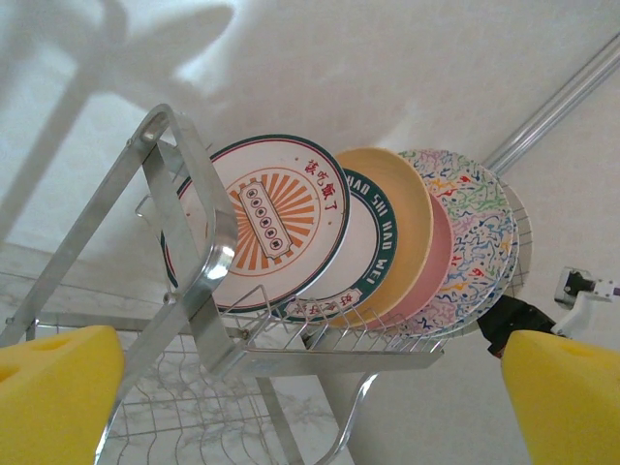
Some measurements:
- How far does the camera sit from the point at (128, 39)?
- The point at (128, 39) sits about 41 centimetres away.
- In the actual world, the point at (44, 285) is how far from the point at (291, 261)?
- The distance is about 32 centimetres.
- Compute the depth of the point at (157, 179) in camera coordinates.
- Approximately 35 centimetres.
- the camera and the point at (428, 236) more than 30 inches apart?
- no
